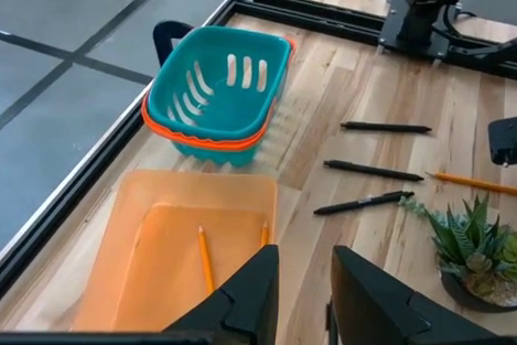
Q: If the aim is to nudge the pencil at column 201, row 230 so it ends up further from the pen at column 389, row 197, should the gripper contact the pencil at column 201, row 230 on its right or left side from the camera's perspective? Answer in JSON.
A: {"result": "right"}
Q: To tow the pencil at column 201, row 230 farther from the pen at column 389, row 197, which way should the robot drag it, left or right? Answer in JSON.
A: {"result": "left"}
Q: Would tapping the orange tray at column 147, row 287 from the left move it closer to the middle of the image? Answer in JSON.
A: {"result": "yes"}
